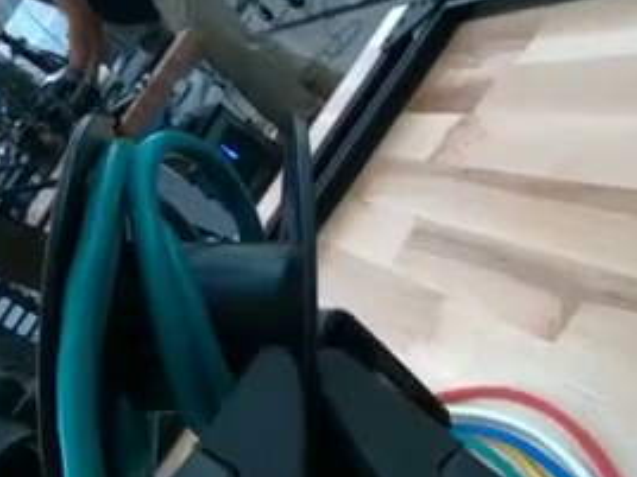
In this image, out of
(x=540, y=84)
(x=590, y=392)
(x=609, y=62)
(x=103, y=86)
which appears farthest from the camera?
(x=103, y=86)

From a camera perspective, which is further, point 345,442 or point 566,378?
point 566,378

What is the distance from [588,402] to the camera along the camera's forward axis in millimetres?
345

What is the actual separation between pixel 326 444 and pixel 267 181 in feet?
8.68

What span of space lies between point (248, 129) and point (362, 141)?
202.7 cm

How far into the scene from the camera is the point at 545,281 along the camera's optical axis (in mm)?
412

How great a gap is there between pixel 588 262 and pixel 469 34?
0.33m

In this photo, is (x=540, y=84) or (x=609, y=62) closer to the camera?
(x=609, y=62)

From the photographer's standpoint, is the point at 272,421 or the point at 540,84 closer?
the point at 272,421

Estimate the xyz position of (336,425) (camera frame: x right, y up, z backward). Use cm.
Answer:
(0.2, -2.0, -8.3)

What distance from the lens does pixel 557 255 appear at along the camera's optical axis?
0.42m

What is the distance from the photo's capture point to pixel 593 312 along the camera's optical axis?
1.228 feet

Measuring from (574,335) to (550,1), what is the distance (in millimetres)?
305

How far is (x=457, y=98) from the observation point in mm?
611

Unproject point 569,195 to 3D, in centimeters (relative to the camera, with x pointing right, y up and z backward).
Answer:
(13.5, 2.3, -43.7)

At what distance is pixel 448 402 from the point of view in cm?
41.6

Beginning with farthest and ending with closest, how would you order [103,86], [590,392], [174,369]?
[103,86] → [590,392] → [174,369]

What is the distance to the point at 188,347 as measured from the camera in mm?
110

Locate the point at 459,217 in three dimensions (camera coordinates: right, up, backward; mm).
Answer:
(90, 14, -514)

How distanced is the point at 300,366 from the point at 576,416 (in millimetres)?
280

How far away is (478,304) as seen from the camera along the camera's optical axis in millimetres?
445

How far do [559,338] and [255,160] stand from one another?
235.3 centimetres

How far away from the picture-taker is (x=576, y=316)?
14.98 inches
